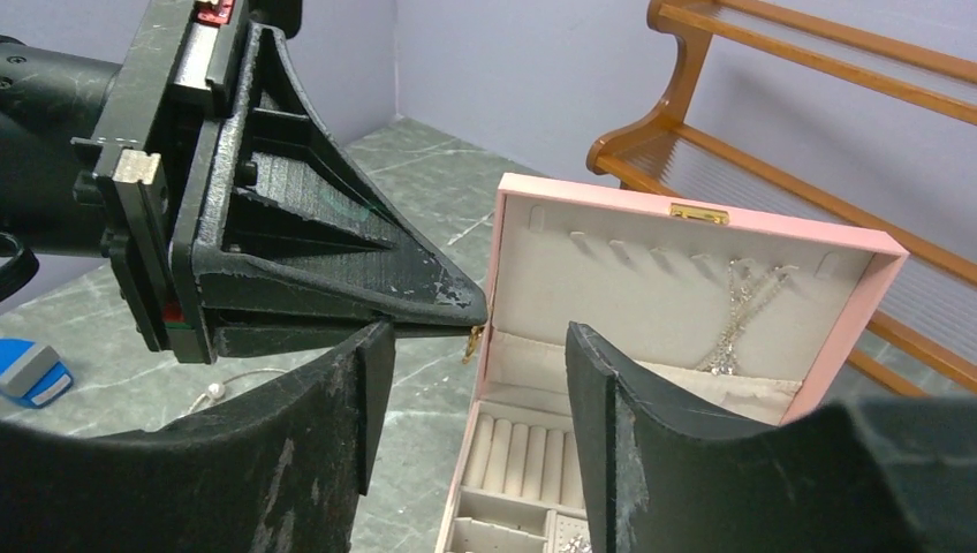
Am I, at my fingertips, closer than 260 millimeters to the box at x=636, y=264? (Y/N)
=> Y.
